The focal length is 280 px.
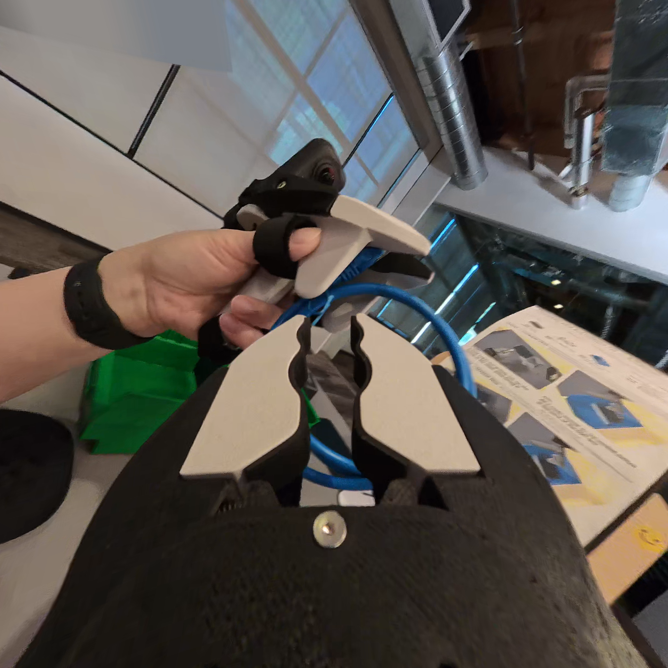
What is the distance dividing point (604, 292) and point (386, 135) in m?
3.252

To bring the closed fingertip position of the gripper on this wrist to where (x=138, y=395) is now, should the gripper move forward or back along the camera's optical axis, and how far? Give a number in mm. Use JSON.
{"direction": "forward", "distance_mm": 138}

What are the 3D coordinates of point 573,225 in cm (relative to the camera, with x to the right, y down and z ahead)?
(210.8, -95.4, 246.6)

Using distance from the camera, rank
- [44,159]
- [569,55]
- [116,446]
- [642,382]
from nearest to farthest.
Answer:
1. [116,446]
2. [642,382]
3. [44,159]
4. [569,55]

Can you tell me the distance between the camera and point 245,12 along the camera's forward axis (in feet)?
6.634

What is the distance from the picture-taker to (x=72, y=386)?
35.6 cm

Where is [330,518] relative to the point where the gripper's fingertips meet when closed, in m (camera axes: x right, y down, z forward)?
(0.001, 0.041, -0.093)

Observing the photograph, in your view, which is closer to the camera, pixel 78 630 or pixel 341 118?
pixel 78 630

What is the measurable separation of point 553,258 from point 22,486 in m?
4.328

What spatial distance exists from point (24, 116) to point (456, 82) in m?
3.033

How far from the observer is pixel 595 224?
2371 mm

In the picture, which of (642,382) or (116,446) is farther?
(642,382)

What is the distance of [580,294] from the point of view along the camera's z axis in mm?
3771

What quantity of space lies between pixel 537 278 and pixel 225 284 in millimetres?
4970

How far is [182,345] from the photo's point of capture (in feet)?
1.580

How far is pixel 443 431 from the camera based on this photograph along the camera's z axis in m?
0.073

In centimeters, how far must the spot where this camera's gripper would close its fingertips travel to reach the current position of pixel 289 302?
6.3

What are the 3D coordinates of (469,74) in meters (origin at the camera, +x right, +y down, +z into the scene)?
(1.326, -2.534, 2.734)

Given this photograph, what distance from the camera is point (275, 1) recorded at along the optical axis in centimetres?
206.7

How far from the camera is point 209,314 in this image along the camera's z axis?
0.194m

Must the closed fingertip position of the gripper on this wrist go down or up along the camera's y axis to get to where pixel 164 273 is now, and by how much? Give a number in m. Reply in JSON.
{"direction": "up", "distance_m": 0.031}

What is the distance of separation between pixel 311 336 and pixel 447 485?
148.27 inches

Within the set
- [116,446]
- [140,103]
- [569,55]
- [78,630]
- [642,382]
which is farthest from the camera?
[569,55]

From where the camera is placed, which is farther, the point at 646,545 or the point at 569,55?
the point at 569,55

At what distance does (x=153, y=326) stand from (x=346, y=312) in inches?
5.37

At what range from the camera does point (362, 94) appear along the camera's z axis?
2.740 meters

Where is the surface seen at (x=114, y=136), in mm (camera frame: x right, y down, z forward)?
(-1564, -1407, 2001)
